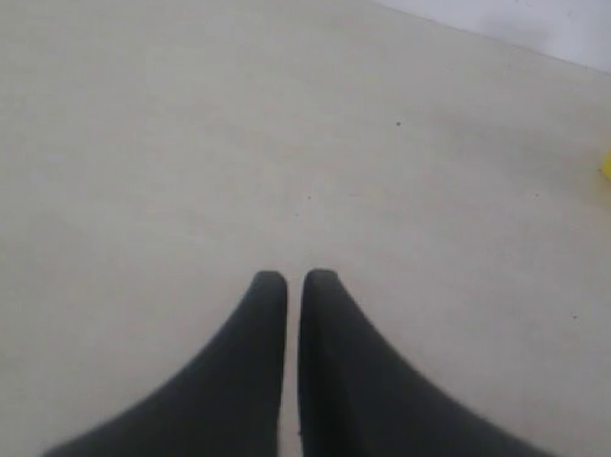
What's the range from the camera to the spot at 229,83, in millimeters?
about 464 millimeters

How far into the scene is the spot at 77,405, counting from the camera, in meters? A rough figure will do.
about 0.26 meters

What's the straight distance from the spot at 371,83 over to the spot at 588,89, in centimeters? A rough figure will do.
about 23 centimeters

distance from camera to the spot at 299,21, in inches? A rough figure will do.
about 22 inches

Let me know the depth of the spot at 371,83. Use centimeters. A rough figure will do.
about 51 centimeters

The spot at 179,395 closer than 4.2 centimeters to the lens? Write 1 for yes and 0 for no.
0

